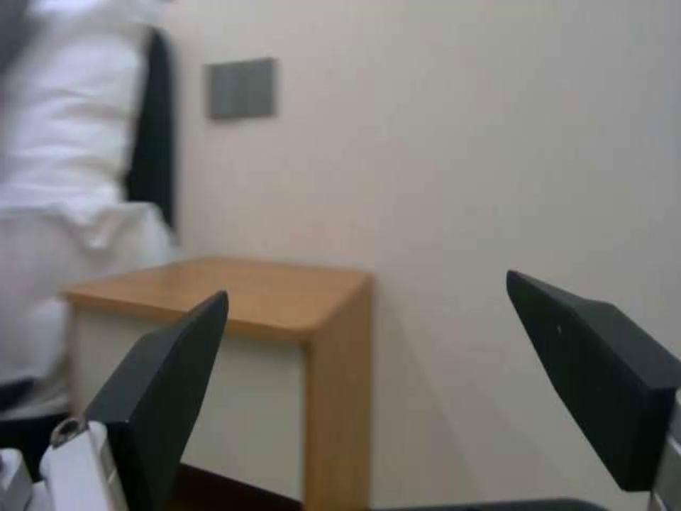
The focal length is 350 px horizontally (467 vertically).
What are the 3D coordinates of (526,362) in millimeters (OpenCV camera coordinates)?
(332, 140, 615)

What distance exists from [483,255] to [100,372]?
2.031 feet

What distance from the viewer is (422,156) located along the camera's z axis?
2.103 feet

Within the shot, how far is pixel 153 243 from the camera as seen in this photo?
0.734 m

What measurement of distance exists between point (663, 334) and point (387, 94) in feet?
1.792

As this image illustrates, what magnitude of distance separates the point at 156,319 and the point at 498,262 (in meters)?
0.545

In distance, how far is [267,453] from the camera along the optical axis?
41.7 centimetres

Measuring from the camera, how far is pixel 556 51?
56.2cm

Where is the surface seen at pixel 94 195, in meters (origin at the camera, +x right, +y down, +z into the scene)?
(-0.442, -0.083, 0.617)

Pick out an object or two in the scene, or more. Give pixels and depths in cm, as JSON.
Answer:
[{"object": "pale wall", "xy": [460, 143], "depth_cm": 61.9}]

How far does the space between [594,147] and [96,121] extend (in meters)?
0.880

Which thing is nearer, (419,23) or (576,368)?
(576,368)

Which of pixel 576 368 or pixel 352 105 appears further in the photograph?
pixel 352 105

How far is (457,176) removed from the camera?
62.5 cm

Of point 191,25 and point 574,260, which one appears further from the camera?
point 191,25

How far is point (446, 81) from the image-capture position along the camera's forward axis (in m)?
0.618

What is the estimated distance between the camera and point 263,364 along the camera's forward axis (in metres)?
0.398

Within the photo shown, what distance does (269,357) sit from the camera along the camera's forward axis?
395mm
